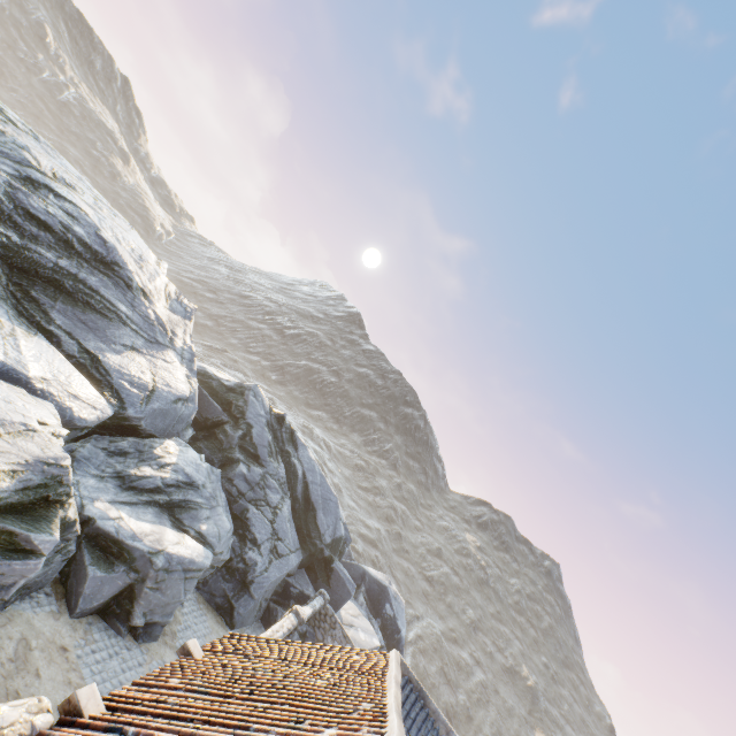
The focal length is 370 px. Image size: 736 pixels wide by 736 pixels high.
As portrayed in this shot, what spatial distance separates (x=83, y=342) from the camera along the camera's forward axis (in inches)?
496

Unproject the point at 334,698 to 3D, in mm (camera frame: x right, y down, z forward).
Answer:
(-565, 5506, 6129)

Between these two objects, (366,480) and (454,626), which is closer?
(454,626)

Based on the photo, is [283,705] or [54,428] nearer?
[283,705]

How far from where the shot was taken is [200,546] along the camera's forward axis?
43.3 feet

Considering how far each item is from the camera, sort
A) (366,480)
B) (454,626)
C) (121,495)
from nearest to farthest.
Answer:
(121,495) < (454,626) < (366,480)

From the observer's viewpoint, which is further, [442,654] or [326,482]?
[442,654]

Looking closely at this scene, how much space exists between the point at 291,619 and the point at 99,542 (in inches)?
289

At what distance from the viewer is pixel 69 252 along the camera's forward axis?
44.8ft

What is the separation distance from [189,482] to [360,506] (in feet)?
168

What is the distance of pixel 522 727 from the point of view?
164 ft

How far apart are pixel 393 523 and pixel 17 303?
216 feet

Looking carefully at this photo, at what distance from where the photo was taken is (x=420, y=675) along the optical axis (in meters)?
39.6

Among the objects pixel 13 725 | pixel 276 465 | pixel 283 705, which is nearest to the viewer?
pixel 13 725

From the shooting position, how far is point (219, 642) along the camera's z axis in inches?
339

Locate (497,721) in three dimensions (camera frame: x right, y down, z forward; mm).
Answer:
(15842, 43302, 45062)

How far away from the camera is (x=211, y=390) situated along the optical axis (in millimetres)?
23609

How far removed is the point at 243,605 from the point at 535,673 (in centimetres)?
7792

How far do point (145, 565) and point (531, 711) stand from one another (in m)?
73.5

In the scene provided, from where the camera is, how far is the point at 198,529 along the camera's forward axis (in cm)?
1380

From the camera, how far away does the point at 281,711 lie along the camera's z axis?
5625mm

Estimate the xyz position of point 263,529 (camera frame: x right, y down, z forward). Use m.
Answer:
(-5.23, 8.12, 18.50)

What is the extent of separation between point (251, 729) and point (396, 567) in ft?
188
